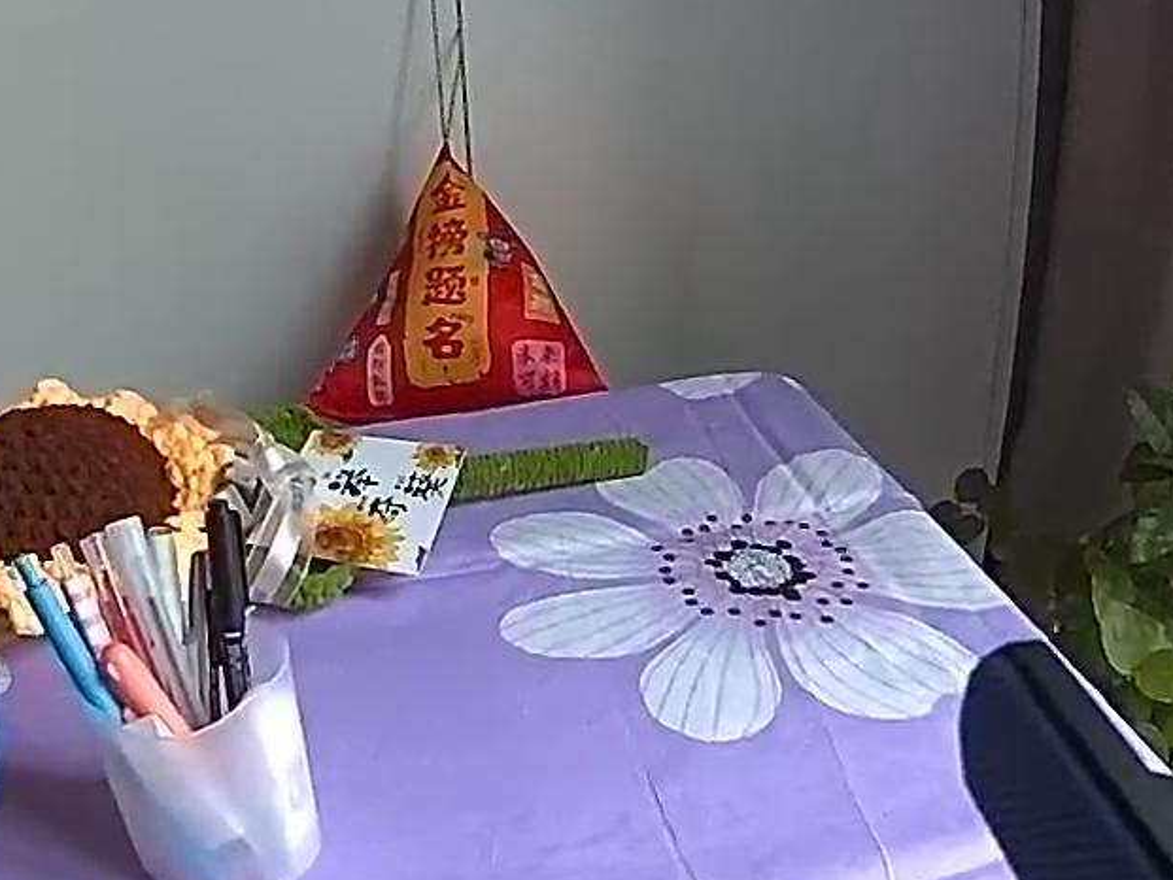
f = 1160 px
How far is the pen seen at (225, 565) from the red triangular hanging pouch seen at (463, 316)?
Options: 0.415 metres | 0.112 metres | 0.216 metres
0.415 metres
